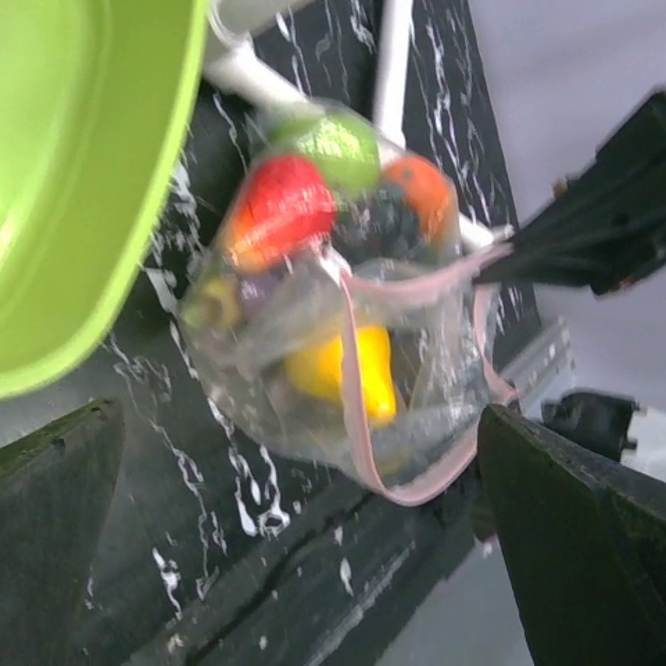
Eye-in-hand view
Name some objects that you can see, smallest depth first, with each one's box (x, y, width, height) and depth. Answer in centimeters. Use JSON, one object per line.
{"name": "red toy vegetable", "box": [222, 155, 115, 117], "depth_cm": 33.6}
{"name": "green toy fruit", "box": [269, 112, 113, 84], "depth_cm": 37.3}
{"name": "orange toy fruit", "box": [383, 155, 73, 88], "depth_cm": 39.0}

